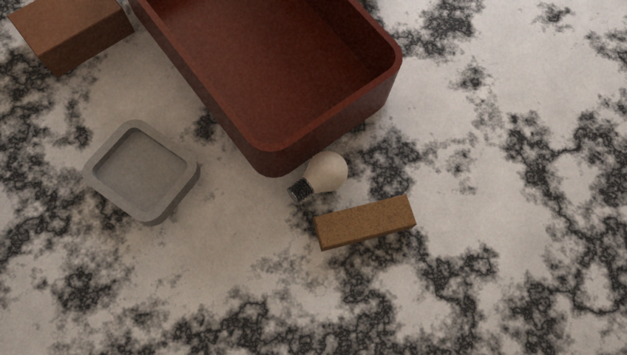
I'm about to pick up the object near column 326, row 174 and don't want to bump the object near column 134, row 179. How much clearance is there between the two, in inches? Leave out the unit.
3

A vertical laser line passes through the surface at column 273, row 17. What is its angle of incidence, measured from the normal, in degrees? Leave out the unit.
0

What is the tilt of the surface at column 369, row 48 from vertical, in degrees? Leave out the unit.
0

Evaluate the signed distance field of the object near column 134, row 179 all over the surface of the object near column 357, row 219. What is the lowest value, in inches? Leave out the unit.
4

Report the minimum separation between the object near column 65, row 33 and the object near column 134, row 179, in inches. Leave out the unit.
3

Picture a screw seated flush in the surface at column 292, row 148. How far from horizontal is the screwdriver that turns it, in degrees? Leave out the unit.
1

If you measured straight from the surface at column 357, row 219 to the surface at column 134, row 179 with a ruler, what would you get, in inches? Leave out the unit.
8

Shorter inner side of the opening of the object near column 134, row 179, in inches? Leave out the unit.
2

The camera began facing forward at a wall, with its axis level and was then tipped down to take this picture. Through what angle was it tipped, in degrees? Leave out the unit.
71

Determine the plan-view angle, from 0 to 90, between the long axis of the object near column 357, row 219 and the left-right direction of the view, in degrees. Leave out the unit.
15

